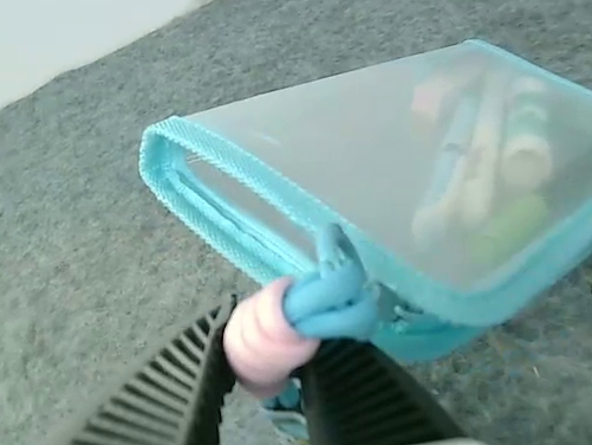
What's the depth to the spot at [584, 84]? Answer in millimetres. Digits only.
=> 257
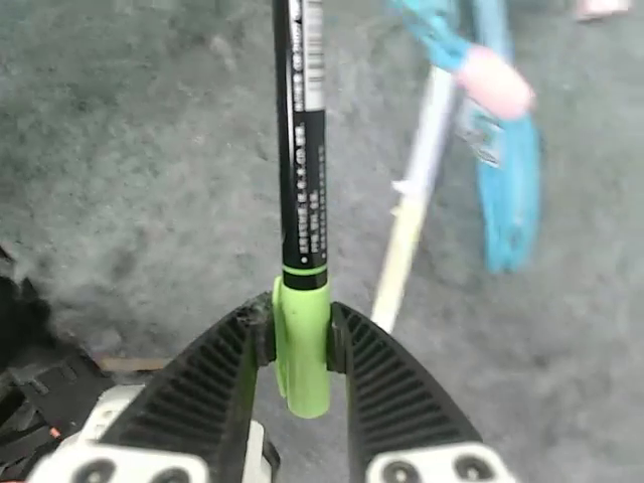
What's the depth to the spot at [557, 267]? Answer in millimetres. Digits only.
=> 245
